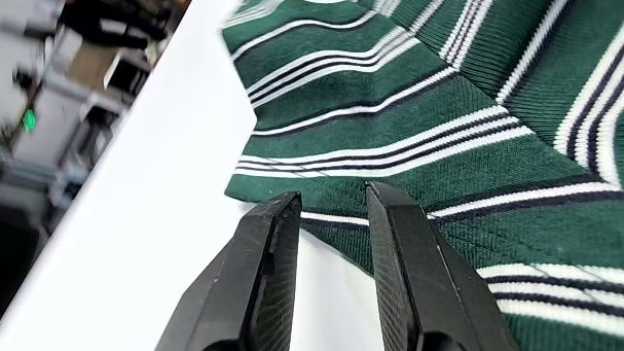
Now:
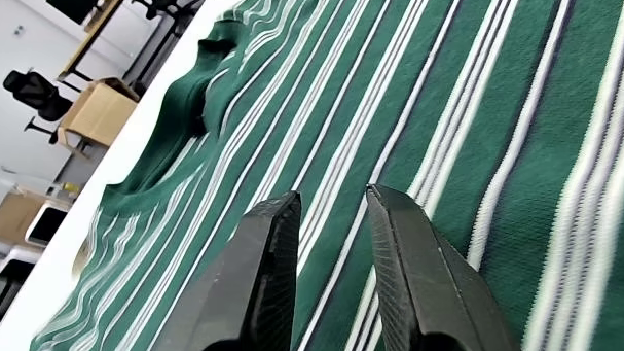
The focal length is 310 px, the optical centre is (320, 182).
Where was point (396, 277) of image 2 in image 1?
on the gripper
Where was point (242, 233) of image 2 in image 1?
on the gripper
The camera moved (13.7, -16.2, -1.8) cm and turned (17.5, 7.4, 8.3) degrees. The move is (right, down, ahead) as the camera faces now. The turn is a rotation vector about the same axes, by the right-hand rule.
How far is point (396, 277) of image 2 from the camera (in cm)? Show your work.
Match in image 1: it moves with the camera, so can't triangulate
Depth ≈ 6.3 cm
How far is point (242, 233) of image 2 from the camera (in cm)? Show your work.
Match in image 1: it moves with the camera, so can't triangulate
Depth ≈ 7.0 cm
